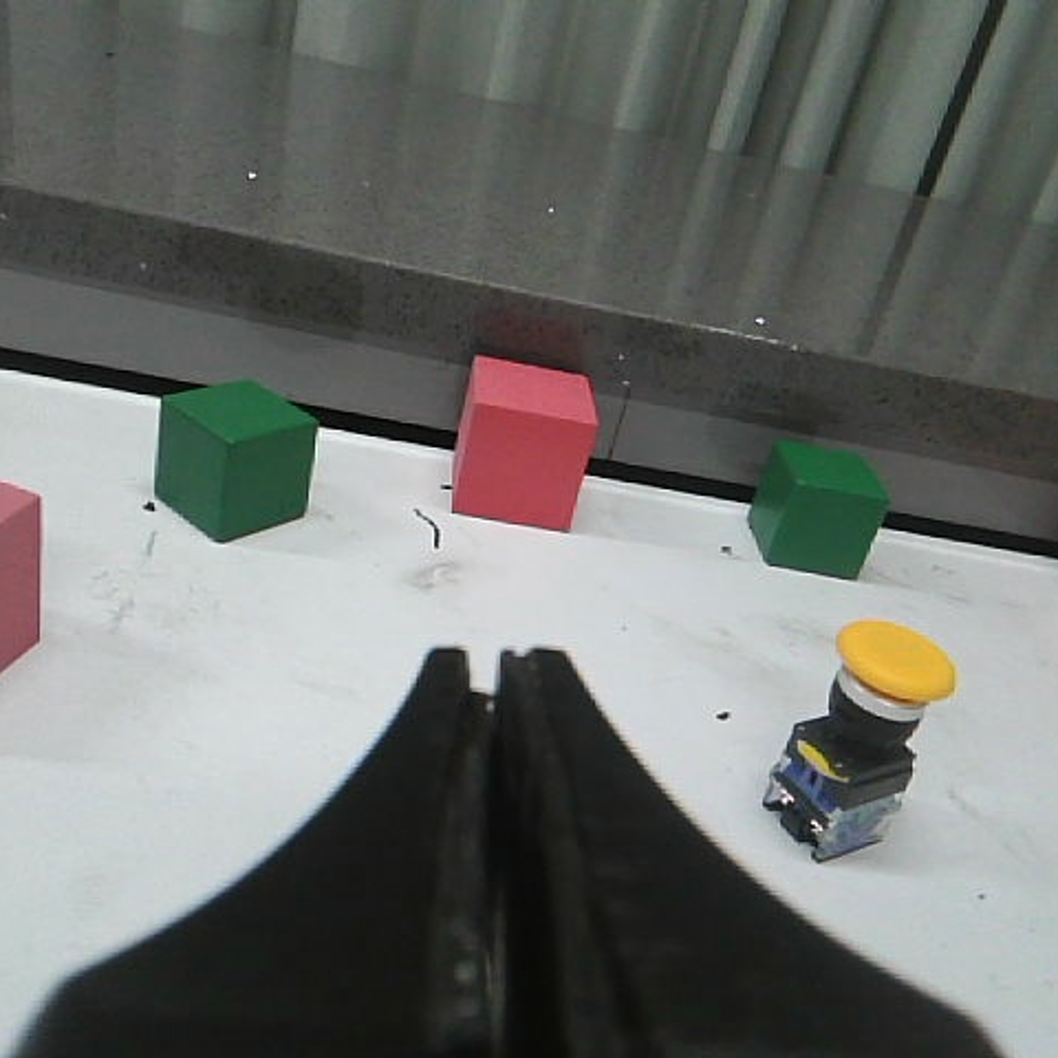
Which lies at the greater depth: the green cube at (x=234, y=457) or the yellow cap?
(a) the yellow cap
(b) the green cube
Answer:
(b)
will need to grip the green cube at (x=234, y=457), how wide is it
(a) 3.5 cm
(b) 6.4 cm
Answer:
(b)
